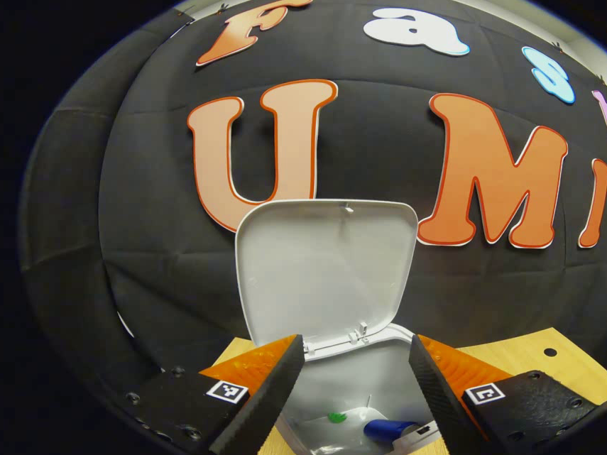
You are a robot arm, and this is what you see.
Relative to the surface at 405,161, how far back does the surface at 228,187 sit?
1: 0.14 m 2: 0.08 m
2: 0.08 m
Is the gap between the camera and the surface at 536,324 smaller than 0.2 m?
1: No 2: Yes
1: No
I want to know how far the surface at 316,332 is from the surface at 536,324.
1: 0.41 m 2: 0.23 m 3: 1.34 m 4: 0.74 m
4: 0.74 m
